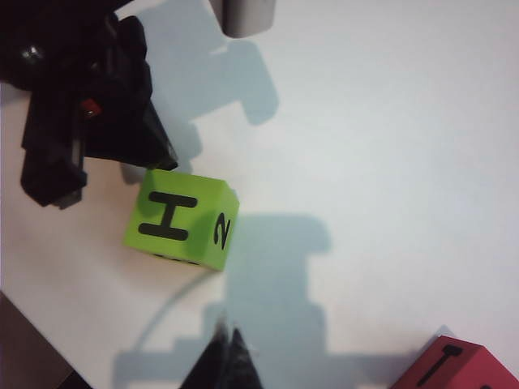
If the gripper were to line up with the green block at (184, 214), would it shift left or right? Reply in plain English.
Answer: From what I can see, left.
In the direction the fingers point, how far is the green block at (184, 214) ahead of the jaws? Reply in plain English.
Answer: Roughly 0.115 m ahead of the tips.
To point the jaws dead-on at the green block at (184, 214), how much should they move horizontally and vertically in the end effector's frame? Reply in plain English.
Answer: Go 0.040 m left and 0.042 m down.
